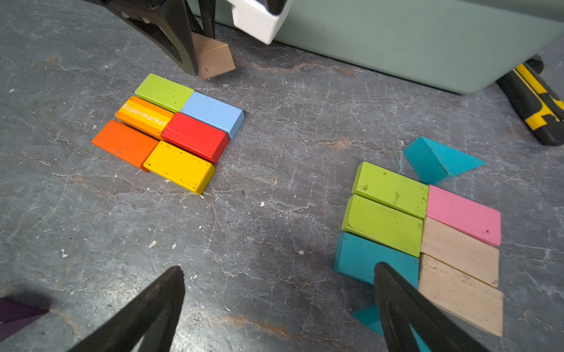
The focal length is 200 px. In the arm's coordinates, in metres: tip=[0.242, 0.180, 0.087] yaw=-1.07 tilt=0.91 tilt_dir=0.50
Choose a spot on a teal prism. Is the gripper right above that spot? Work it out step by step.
Teal prism: pixel (439, 162)
Spot straight below the gripper: (278, 278)
Offset right in the image ≈ 0.140 m
Offset up in the image ≈ 0.087 m
Image right, in the arm's axes = (cos(yaw), sin(yaw)) = (cos(-1.07), sin(-1.07)) = (0.480, -0.877)
Image up, in the arm's axes = (-sin(yaw), cos(yaw)) = (0.877, 0.480)
Move = offset right × image right + offset up × image up = 0.140 × (0.480, -0.877) + 0.087 × (0.877, 0.480) = (0.143, -0.081) m
Goal = tip + move = (0.242, 0.180) + (0.143, -0.081) = (0.385, 0.099) m
Distance to move = √(0.143² + (-0.081)²) = 0.164 m
Lined up (within 0.02 m)? 0.164 ≥ 0.02, so no
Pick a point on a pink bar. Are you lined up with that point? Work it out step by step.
Pink bar: pixel (463, 213)
Spot straight below the gripper: (278, 278)
Offset right in the image ≈ 0.159 m
Offset up in the image ≈ 0.049 m
Image right, in the arm's axes = (cos(yaw), sin(yaw)) = (cos(-1.07), sin(-1.07)) = (0.480, -0.877)
Image up, in the arm's axes = (-sin(yaw), cos(yaw)) = (0.877, 0.480)
Move = offset right × image right + offset up × image up = 0.159 × (0.480, -0.877) + 0.049 × (0.877, 0.480) = (0.119, -0.116) m
Goal = tip + move = (0.242, 0.180) + (0.119, -0.116) = (0.361, 0.064) m
Distance to move = √(0.119² + (-0.116)²) = 0.166 m
Lined up (within 0.02 m)? 0.166 ≥ 0.02, so no
